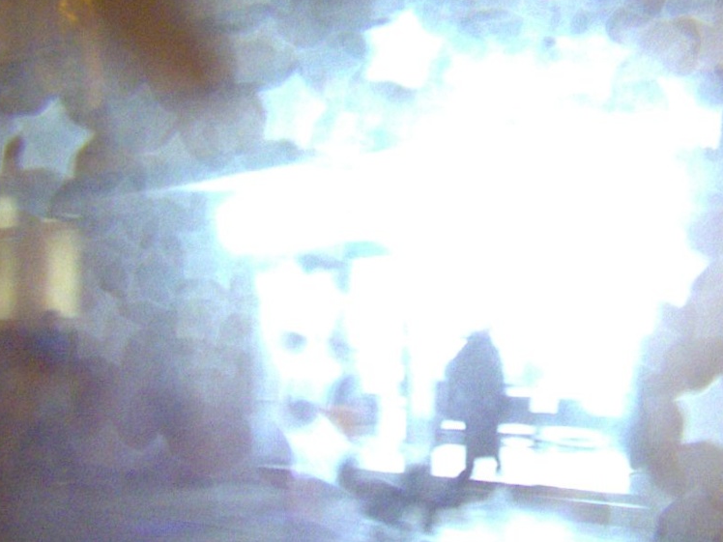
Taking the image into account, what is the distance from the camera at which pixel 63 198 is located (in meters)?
10.8

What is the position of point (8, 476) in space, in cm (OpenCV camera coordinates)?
(-383, 218, 1039)

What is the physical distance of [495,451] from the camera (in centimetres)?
696

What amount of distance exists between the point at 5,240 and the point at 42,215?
3.08 meters

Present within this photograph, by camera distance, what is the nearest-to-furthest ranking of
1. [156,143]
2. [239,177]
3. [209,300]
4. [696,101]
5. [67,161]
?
[696,101], [239,177], [209,300], [156,143], [67,161]

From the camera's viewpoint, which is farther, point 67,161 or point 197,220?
point 67,161

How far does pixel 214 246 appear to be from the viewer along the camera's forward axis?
10704mm

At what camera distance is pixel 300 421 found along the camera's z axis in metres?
10.7

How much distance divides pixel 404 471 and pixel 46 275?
7962mm

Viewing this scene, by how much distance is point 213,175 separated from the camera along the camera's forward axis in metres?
9.28

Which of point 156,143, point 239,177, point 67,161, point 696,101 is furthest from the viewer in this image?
point 67,161

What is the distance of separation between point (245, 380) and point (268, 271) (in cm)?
116

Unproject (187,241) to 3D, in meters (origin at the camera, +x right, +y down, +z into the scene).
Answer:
(-1.97, -0.32, 10.97)

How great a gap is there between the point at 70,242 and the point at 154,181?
394 centimetres

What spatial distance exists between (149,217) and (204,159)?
2554mm

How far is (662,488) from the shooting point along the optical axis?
24.5 feet

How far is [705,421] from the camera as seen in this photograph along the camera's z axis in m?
7.29

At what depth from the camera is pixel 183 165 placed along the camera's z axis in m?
9.32

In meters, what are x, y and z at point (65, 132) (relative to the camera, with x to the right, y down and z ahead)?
(-3.77, -1.70, 12.48)

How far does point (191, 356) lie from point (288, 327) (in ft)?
7.75

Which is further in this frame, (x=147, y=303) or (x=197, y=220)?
(x=147, y=303)

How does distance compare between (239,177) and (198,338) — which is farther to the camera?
(198,338)

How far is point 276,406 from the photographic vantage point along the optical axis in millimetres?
10454
